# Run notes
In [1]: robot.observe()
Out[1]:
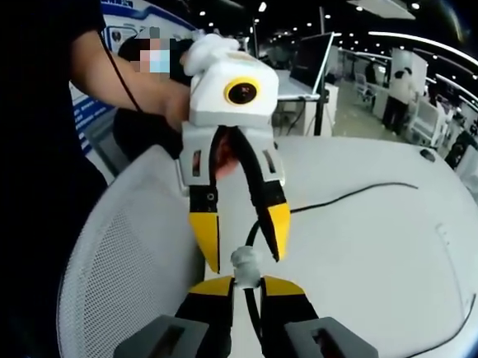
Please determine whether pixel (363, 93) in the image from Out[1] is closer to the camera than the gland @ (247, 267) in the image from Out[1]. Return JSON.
{"result": false}
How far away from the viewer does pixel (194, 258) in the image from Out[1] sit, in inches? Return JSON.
{"result_in": 11.0}
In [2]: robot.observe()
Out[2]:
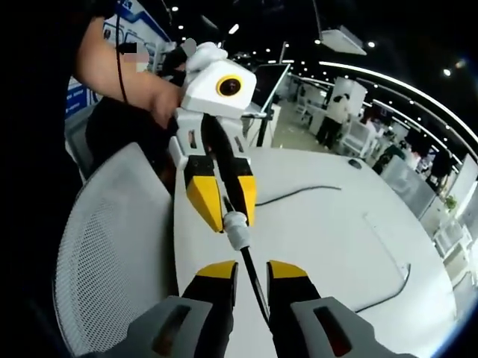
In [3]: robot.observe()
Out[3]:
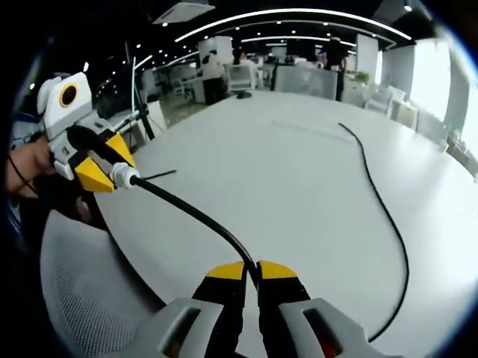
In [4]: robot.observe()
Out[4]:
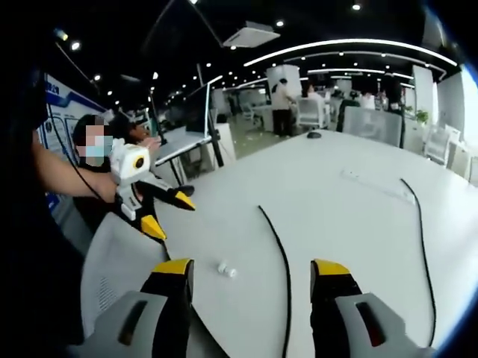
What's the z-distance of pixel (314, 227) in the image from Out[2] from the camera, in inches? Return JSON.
{"result_in": 14.5}
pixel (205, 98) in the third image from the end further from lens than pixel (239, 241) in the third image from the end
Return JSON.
{"result": true}
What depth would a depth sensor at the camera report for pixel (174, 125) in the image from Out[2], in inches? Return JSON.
{"result_in": 5.4}
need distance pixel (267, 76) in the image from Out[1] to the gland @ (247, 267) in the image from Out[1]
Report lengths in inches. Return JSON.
{"result_in": 5.5}
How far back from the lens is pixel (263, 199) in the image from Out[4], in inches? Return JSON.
{"result_in": 17.8}
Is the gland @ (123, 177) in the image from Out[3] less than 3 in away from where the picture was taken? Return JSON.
{"result": false}
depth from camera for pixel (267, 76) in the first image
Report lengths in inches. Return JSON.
{"result_in": 4.6}
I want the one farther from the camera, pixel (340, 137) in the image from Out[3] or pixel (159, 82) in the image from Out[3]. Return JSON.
{"result": "pixel (159, 82) in the image from Out[3]"}
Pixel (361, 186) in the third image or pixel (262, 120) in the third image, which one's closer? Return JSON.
{"result": "pixel (361, 186) in the third image"}
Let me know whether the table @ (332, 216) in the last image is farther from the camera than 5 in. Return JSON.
{"result": true}
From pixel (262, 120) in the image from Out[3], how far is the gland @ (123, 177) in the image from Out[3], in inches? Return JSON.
{"result_in": 21.7}
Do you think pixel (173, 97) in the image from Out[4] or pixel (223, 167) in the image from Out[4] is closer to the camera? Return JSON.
{"result": "pixel (223, 167) in the image from Out[4]"}
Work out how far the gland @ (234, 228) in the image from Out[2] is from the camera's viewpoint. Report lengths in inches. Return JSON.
{"result_in": 4.6}
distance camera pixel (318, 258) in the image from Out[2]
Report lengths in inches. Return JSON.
{"result_in": 11.6}
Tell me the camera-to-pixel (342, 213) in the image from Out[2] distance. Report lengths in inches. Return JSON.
{"result_in": 16.9}
